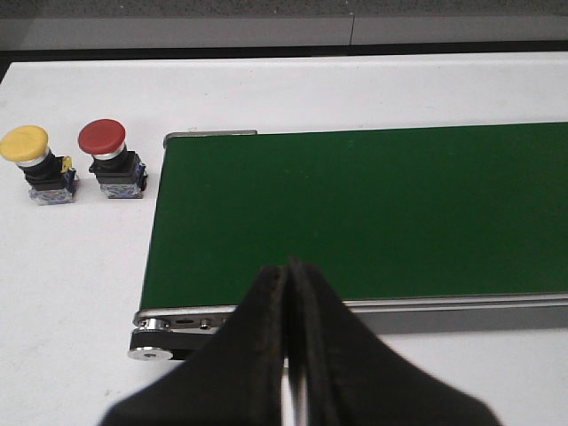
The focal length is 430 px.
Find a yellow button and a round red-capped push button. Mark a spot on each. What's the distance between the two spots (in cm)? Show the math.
Yellow button: at (24, 144), depth ≈ 35.9 cm
Round red-capped push button: at (101, 137), depth ≈ 36.3 cm
Offset in the image plane ≈ 6.1 cm
Depth offset = 36.3 - 35.9 = 0.4 cm
Total distance = √(offset in the image plane² + depth offset²) = √(6.1² + 0.4²) = 6.1 cm
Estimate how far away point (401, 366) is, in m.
0.069
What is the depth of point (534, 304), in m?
0.291
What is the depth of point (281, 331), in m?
0.094
